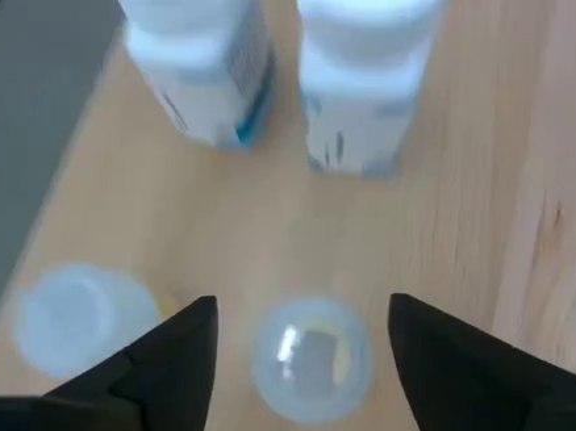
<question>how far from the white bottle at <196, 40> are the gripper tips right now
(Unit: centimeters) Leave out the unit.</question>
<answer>9.0</answer>
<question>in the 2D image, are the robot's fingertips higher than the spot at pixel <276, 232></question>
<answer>no</answer>
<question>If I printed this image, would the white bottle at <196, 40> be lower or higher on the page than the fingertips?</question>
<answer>higher</answer>
